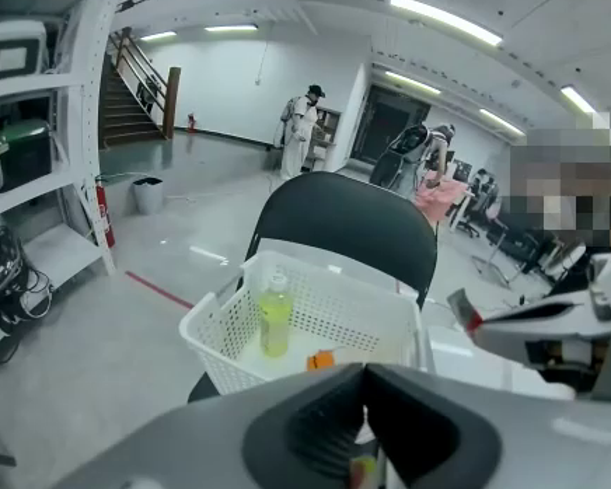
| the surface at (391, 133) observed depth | 5.04 m |
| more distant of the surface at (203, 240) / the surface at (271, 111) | The surface at (271, 111) |
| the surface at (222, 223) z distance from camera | 1.87 m |
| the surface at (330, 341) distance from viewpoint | 0.50 m |
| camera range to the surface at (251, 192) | 2.64 m |
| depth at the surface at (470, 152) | 4.22 m |
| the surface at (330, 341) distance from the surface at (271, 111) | 4.53 m |
